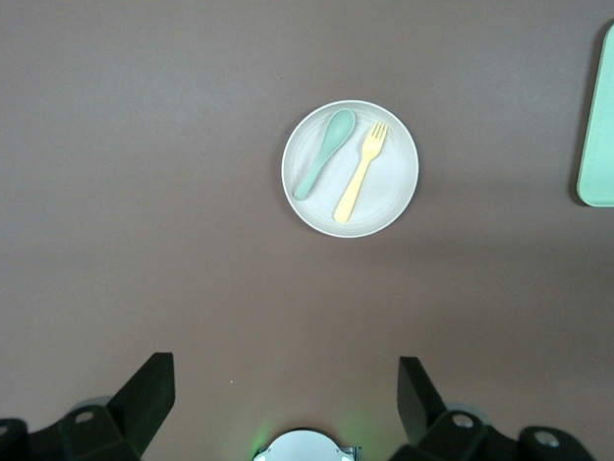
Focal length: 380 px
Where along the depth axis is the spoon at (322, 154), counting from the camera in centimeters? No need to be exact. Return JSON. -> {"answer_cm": 56}
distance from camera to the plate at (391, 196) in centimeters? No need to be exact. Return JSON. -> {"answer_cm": 58}
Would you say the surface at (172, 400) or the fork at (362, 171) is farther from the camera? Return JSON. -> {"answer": "fork at (362, 171)"}
